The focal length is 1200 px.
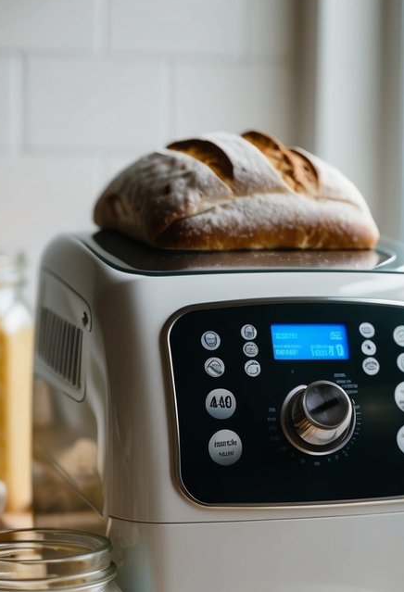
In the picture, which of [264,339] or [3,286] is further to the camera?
[3,286]

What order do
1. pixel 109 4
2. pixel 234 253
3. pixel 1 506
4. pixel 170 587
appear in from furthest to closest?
pixel 109 4 → pixel 1 506 → pixel 234 253 → pixel 170 587

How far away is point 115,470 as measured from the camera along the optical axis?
32.0 inches

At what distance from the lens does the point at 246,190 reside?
0.96m

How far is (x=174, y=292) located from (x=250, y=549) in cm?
18

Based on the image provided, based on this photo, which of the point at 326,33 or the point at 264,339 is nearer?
the point at 264,339

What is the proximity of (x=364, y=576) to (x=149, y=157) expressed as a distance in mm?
406

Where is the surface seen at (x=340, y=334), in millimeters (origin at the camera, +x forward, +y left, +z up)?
(857, -99, -28)

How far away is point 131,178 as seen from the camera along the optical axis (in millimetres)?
1024

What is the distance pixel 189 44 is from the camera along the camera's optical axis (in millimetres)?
1569

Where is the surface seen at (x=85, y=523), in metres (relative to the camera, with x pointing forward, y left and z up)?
(0.92, 0.09, -0.18)

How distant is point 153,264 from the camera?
88 centimetres

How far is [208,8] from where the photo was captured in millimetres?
1579

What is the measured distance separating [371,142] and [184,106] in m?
0.28

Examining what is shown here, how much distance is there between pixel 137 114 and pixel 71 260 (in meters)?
0.60

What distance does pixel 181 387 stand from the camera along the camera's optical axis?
0.81 m

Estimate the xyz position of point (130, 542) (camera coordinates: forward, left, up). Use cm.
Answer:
(80, 5, -17)

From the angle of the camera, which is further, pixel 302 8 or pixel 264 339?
pixel 302 8

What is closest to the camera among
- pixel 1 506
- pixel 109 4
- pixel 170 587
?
pixel 170 587

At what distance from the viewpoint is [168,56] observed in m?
1.56

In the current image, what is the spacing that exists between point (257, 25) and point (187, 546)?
3.19 feet

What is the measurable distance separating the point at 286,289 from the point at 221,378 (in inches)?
3.3

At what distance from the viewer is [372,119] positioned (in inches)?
65.9
